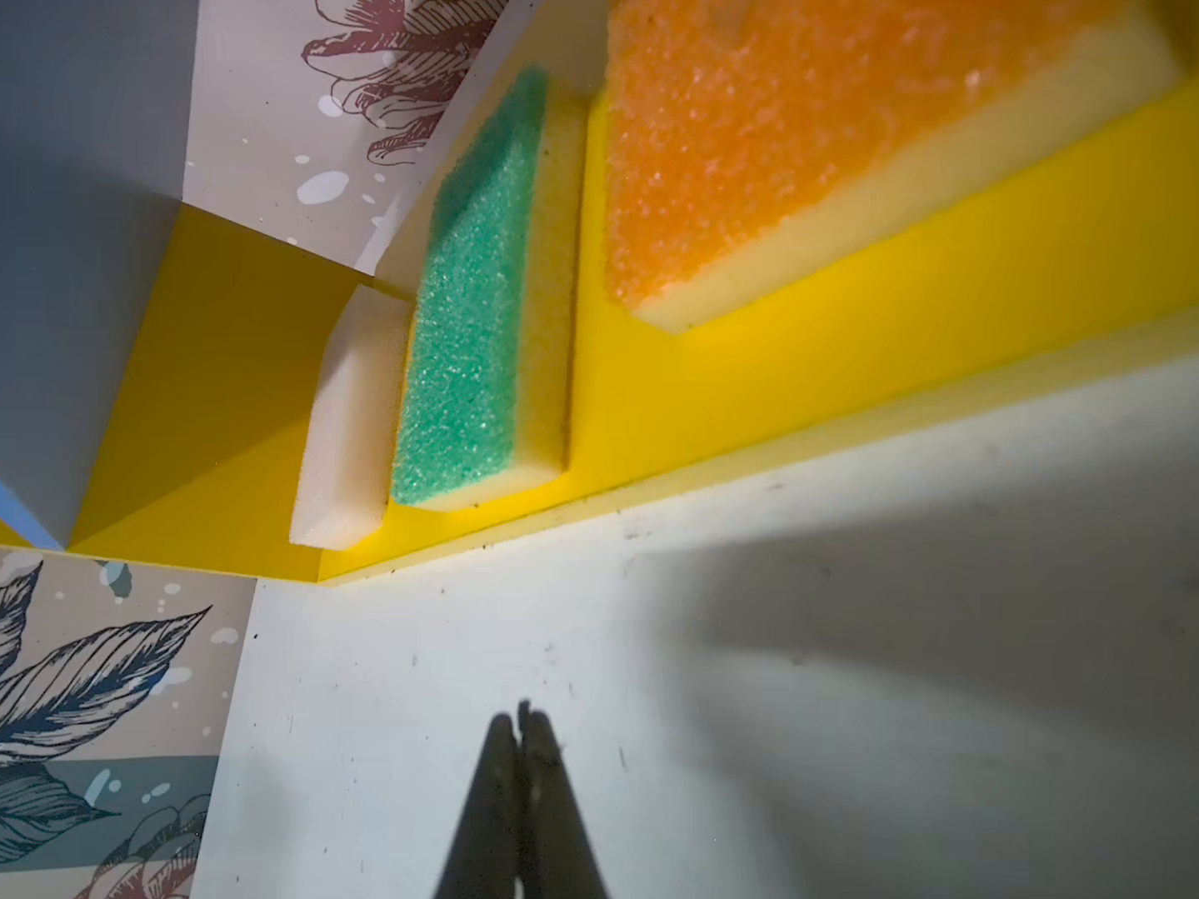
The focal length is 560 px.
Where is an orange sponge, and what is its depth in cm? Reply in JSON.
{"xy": [847, 70], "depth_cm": 7.0}
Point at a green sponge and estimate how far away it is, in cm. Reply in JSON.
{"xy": [481, 445], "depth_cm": 13.3}
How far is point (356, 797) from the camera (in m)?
0.234
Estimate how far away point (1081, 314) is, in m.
0.061
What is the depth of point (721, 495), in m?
0.112
